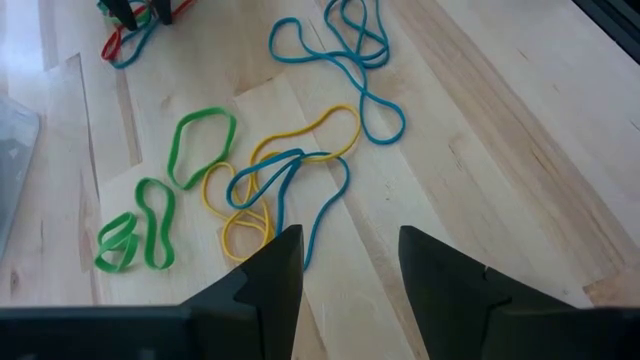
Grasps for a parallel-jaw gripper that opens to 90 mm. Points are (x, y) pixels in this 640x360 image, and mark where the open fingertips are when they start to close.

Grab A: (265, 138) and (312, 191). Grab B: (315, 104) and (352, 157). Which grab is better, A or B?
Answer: A

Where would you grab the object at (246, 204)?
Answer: [[249, 146], [281, 210]]

